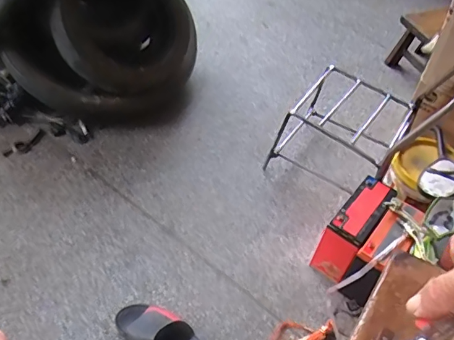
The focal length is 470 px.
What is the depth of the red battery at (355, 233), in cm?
105.2
